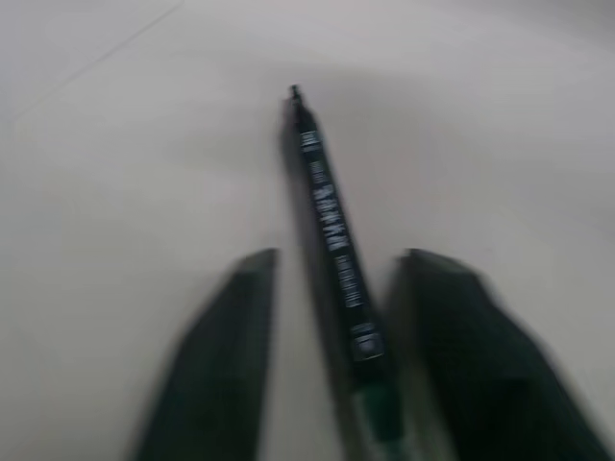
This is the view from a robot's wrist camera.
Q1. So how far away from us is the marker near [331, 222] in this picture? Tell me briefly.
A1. About 0.100 m.

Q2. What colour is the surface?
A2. White or light grey.

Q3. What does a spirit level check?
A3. Whether a surface is level or plumb.

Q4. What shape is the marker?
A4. Long and thin, with a pointed tip.

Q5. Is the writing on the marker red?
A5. No, it's whitish.

